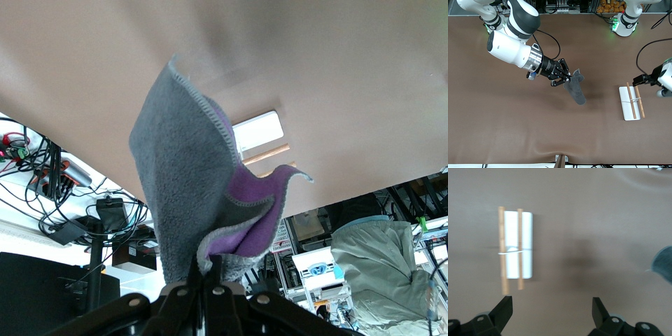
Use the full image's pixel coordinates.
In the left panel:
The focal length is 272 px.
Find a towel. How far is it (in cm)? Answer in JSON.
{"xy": [182, 182], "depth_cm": 16.6}
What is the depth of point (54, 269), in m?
0.996
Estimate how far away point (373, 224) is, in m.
1.493
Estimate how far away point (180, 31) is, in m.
0.449
